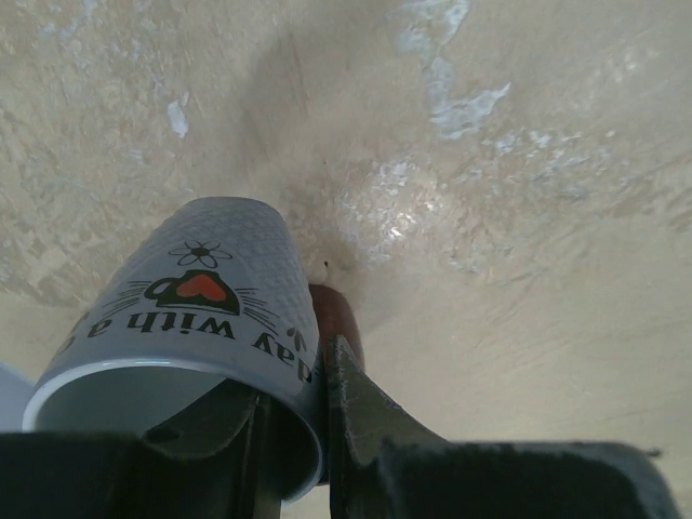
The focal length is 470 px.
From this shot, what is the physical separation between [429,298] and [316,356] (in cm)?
15.0

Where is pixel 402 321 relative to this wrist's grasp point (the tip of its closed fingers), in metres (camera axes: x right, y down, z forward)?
(0.044, 0.010, 0.119)

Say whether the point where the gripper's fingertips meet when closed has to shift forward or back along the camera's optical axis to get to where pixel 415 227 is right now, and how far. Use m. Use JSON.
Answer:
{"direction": "forward", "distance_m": 0.082}

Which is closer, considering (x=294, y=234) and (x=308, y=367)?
(x=308, y=367)

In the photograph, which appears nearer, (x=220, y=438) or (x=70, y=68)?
(x=220, y=438)

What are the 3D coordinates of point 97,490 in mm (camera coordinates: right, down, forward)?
(-18, 16, 32)

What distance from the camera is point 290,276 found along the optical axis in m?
0.131

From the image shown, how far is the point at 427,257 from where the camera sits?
239 millimetres

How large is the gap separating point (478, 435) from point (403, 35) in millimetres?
264

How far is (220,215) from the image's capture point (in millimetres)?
138

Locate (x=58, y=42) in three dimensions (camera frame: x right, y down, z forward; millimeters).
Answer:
(-120, -91, 190)

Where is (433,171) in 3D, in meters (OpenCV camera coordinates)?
(0.039, -0.040, 0.211)

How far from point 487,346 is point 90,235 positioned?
233mm

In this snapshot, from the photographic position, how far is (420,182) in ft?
0.705

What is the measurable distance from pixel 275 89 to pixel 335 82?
26 millimetres

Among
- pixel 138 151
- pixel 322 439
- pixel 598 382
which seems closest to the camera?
pixel 322 439

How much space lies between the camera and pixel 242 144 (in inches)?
8.31

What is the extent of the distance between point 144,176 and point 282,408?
0.542 ft

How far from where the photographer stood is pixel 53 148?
0.721 feet

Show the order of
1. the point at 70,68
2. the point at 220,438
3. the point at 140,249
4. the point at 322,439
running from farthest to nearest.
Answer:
the point at 70,68 > the point at 140,249 > the point at 322,439 > the point at 220,438

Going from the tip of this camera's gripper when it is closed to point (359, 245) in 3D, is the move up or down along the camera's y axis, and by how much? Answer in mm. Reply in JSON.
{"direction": "up", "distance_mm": 32}

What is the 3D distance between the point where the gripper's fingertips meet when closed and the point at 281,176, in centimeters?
9.8

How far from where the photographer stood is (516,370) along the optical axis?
11.13 inches

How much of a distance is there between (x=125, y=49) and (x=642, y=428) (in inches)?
14.44

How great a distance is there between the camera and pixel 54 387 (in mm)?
89

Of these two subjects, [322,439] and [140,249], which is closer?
[322,439]

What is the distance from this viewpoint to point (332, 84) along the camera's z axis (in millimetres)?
192
